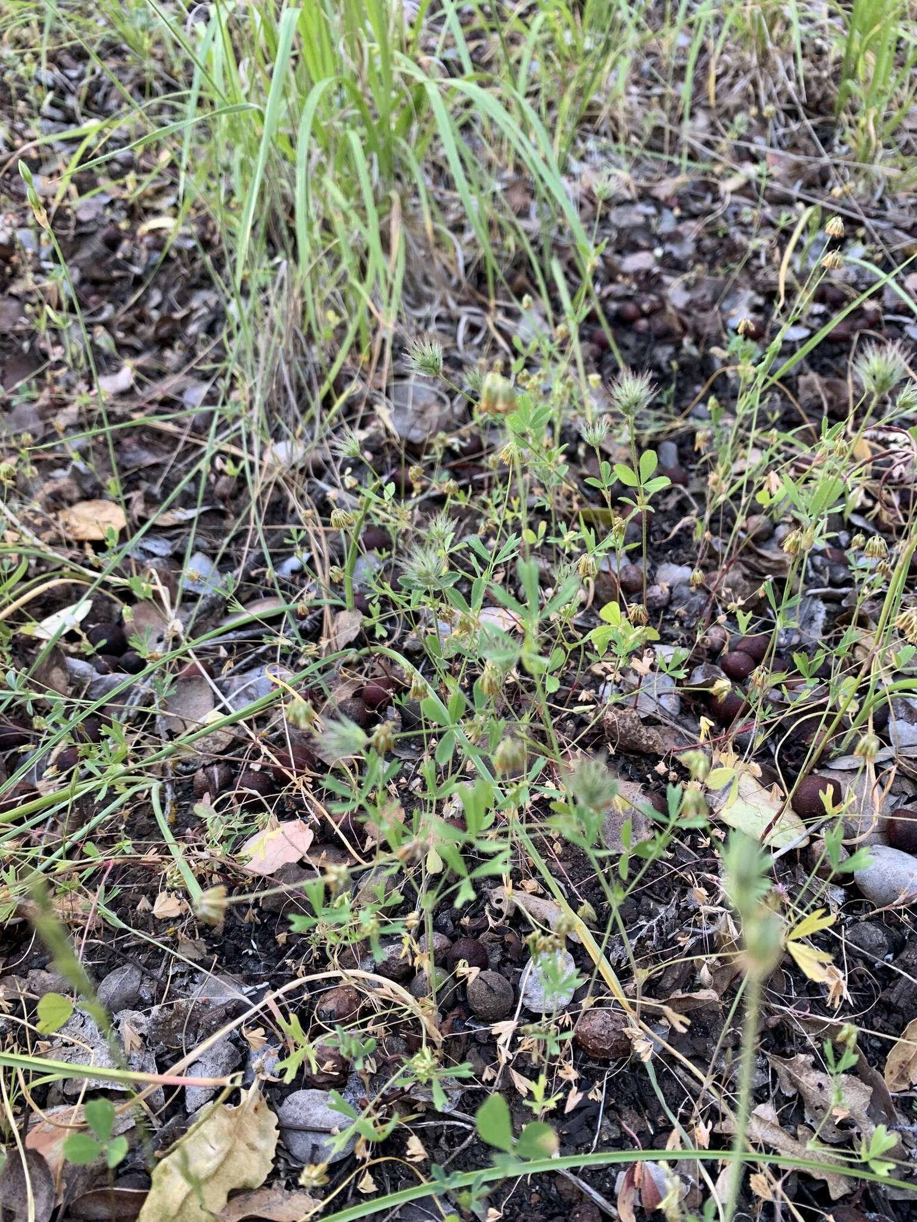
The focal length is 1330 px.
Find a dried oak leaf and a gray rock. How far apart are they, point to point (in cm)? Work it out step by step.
Dried oak leaf: pixel (277, 847), depth ~ 53.6 cm
Gray rock: pixel (312, 1127), depth ~ 47.1 cm
Offset in the image plane ~ 9.0 cm
Depth offset = 53.6 - 47.1 = 6.5 cm
Total distance = sqrt(offset in the image plane**2 + depth offset**2) = sqrt(9.0**2 + 6.5**2) = 11.1 cm
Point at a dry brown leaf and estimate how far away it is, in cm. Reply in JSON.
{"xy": [791, 1150], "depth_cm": 45.8}
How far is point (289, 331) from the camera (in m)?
0.726
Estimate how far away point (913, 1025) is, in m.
0.482
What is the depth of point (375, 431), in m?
0.727
